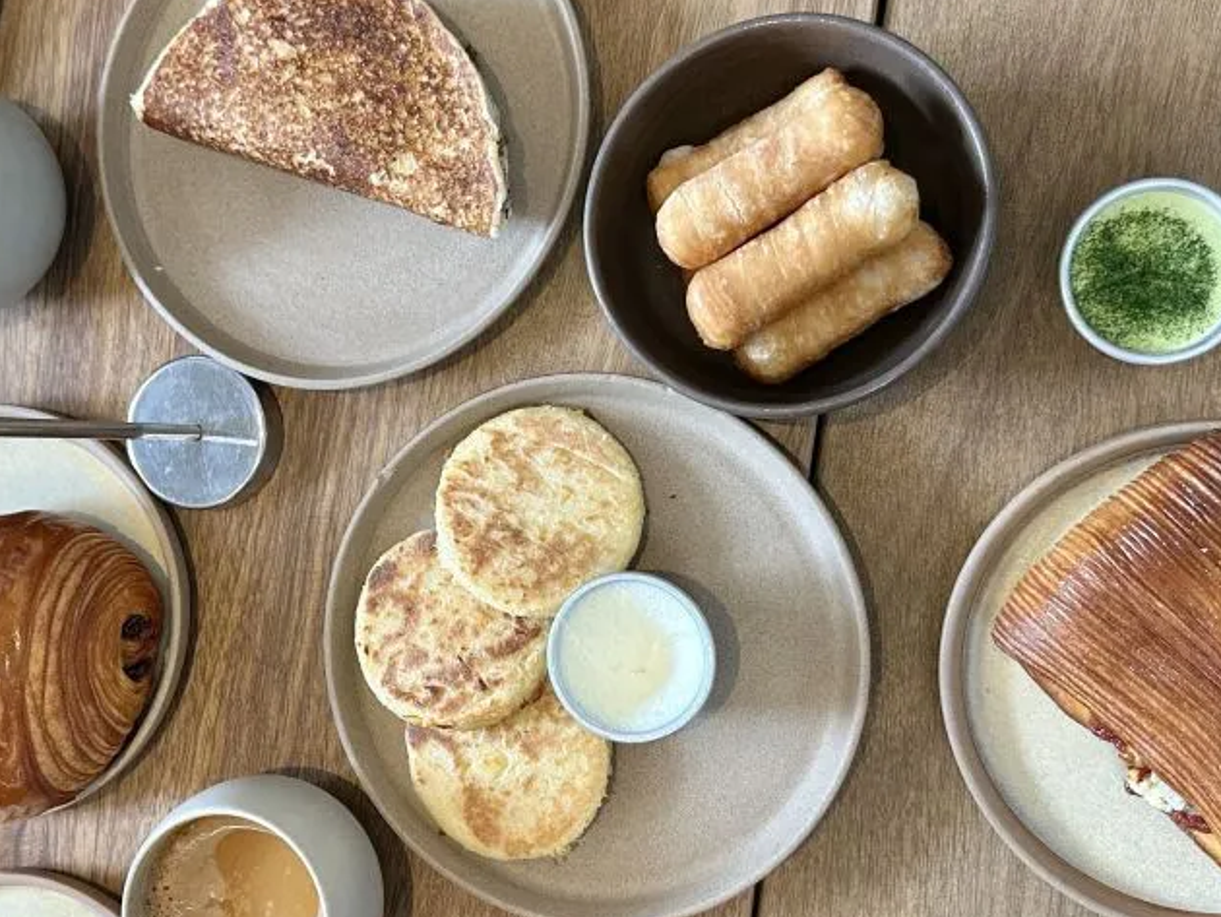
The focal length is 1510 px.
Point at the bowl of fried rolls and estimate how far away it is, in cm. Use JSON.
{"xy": [791, 214], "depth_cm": 47.6}
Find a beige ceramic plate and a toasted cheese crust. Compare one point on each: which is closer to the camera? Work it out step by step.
Beige ceramic plate: pixel (1086, 776), depth ≈ 48.6 cm
Toasted cheese crust: pixel (336, 90), depth ≈ 54.1 cm
Depths: 48.6 < 54.1
Closer: beige ceramic plate
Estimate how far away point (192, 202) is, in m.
0.583
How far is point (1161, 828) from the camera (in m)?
0.480
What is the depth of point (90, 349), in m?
0.602
